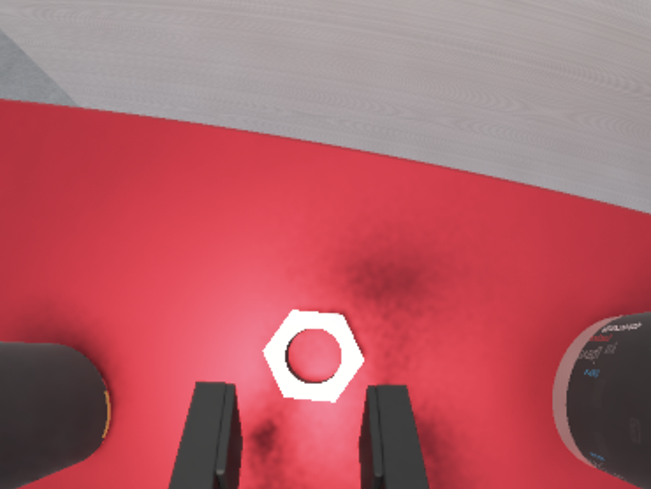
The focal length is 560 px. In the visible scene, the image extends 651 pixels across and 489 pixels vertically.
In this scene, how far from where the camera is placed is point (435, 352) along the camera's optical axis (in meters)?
0.217

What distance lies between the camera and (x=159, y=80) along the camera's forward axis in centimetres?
79.9

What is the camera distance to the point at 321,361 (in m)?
0.217

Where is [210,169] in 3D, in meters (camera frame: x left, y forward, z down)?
(0.049, 0.232, -0.032)

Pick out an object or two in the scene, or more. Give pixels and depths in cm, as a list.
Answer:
- nut (284,372): 20.0 cm

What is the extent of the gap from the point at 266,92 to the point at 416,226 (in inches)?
23.99

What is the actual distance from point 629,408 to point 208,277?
0.163m

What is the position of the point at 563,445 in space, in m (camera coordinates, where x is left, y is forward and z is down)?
(-0.100, 0.208, 0.083)

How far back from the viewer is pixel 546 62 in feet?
1.805

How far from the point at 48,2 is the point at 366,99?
0.442m

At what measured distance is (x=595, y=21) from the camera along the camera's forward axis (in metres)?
0.457

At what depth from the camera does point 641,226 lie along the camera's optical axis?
22.4cm

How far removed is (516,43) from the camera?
1.739 feet

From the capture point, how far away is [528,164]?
2.773ft
